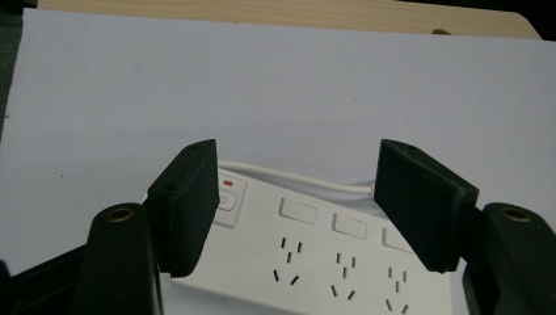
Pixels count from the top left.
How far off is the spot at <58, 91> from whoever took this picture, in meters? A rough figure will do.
approx. 0.24 meters
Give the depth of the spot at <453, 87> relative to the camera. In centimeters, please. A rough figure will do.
approx. 37 centimeters
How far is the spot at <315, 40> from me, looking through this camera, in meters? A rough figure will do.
approx. 0.35 meters
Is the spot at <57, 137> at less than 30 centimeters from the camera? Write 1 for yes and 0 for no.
1
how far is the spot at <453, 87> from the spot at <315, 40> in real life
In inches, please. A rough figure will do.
approx. 8 inches
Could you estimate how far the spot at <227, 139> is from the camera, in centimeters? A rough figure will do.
approx. 26 centimeters
